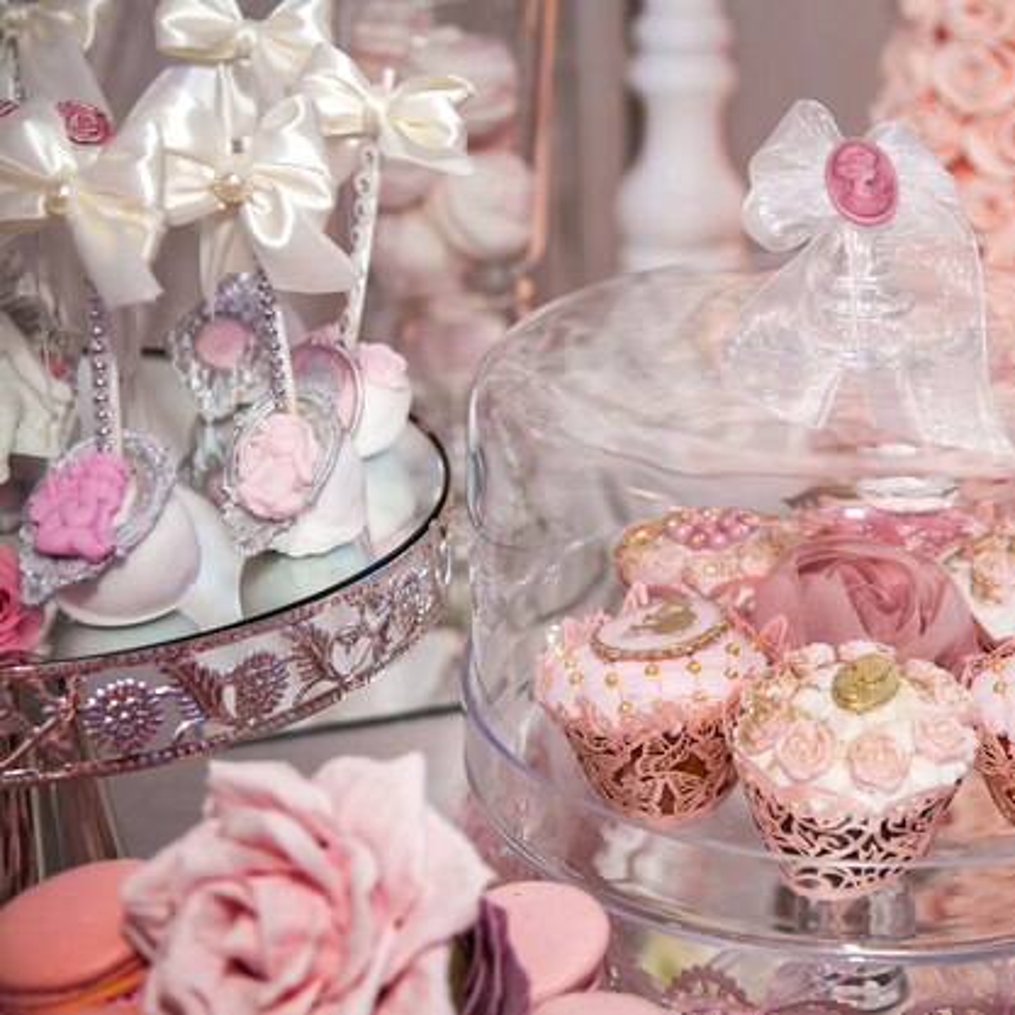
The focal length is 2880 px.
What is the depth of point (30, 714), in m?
0.853
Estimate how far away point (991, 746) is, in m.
0.924
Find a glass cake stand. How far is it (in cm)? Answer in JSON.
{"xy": [709, 439], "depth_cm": 105.8}
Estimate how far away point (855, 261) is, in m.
1.021
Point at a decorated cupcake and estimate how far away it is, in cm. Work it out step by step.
Location: (850, 760)
Endpoints: (799, 892), (892, 651)
Apparent size = √((892 − 799)² + (892 − 651)²) = 258 px
Real size ≈ 8.0 cm
Distance from the camera = focal length × real size / apparent size = 2880 × 8.0 / 258 = 89.3 cm
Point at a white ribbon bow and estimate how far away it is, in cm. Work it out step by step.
Location: (865, 293)
Endpoints: (787, 113), (928, 441)
Apparent size = √((928 − 787)² + (441 − 113)²) = 357 px
Real size ≈ 12.8 cm
Distance from the camera = focal length × real size / apparent size = 2880 × 12.8 / 357 = 103.3 cm
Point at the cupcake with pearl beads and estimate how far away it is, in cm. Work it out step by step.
Location: (651, 702)
Endpoints: (643, 587), (658, 823)
Apparent size = √((658 − 643)² + (823 − 587)²) = 236 px
Real size ≈ 7.6 cm
Distance from the camera = focal length × real size / apparent size = 2880 × 7.6 / 236 = 92.7 cm
